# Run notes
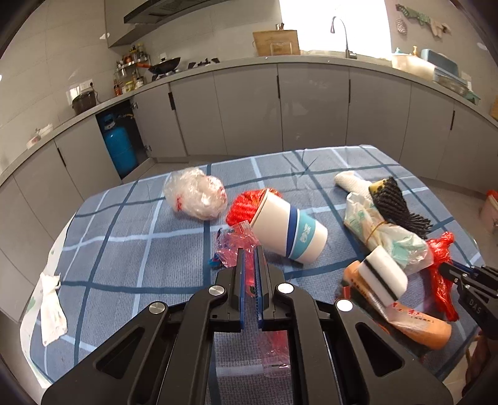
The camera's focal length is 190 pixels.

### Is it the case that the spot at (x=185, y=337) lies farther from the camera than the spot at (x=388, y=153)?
no

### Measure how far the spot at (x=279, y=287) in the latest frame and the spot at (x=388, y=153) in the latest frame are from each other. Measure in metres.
1.381

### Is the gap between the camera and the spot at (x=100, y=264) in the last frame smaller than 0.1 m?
no

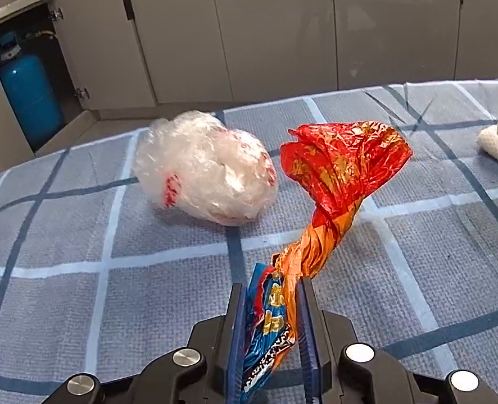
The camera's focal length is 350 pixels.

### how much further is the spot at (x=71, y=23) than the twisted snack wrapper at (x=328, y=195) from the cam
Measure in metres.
1.192

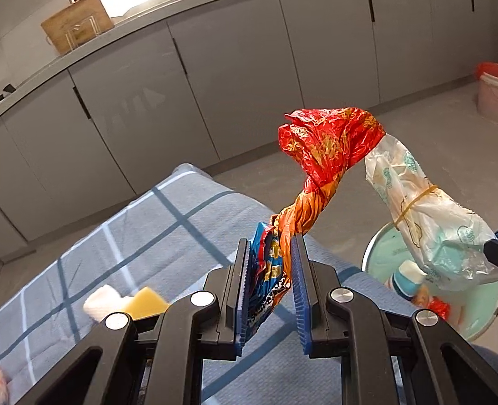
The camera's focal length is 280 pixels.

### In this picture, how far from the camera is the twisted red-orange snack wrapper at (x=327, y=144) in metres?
0.145

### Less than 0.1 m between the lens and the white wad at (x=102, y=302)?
no

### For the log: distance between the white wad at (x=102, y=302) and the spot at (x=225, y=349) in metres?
0.283

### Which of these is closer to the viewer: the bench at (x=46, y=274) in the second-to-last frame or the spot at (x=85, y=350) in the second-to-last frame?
spot at (x=85, y=350) in the second-to-last frame

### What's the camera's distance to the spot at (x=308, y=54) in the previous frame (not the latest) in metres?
1.161

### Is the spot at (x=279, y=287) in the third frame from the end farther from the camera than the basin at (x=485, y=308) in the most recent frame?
no

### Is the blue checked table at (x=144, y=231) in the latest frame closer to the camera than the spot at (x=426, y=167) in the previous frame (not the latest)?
no

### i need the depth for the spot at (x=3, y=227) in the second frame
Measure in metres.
0.311

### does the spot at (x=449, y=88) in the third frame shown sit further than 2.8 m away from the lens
no

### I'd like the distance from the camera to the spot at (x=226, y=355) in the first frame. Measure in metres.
0.154

